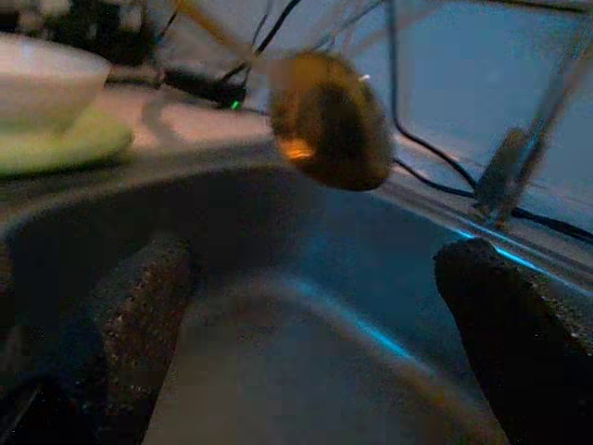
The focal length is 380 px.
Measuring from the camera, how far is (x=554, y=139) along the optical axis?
0.370 m

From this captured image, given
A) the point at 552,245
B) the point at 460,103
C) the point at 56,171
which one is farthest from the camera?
the point at 460,103

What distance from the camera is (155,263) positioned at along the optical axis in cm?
7.9

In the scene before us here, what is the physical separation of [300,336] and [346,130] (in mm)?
327

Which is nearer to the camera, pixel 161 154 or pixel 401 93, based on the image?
pixel 161 154

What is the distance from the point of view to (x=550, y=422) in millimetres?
64

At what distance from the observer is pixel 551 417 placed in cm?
6.4

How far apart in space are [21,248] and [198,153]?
0.196 metres

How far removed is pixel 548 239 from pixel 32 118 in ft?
1.521

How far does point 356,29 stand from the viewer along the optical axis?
0.453m

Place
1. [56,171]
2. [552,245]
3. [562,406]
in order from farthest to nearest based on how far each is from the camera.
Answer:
1. [552,245]
2. [56,171]
3. [562,406]

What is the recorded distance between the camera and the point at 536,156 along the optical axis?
1.108 feet

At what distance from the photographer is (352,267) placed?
1.412 ft

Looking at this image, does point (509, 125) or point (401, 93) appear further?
point (401, 93)

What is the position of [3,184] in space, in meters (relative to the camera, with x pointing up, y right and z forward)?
(0.025, -0.202, 0.257)

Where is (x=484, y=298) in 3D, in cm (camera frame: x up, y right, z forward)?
(-1.7, 4.1, 8.2)

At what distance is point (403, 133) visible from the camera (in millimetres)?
457

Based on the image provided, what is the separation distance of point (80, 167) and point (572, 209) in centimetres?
46.0

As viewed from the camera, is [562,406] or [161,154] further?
[161,154]

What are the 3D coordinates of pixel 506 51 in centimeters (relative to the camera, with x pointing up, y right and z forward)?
(16.8, 20.9, 37.0)

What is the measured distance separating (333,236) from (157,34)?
540 millimetres

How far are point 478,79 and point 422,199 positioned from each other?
14.1 centimetres

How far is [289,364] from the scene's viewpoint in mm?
396
